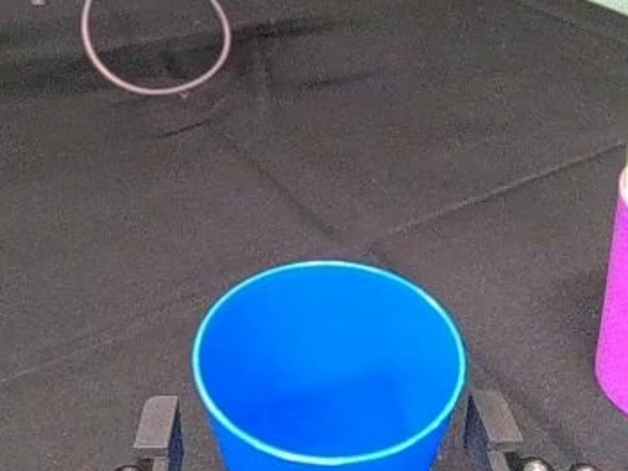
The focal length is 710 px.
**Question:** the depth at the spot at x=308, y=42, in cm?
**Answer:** 51.6 cm.

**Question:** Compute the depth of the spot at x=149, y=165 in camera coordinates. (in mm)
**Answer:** 384 mm.

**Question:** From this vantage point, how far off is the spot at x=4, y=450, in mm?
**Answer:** 241 mm.

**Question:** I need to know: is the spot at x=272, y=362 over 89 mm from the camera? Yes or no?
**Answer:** Yes.

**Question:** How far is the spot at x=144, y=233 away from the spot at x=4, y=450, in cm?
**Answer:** 12.4 cm.

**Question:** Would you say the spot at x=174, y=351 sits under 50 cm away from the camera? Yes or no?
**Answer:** Yes.

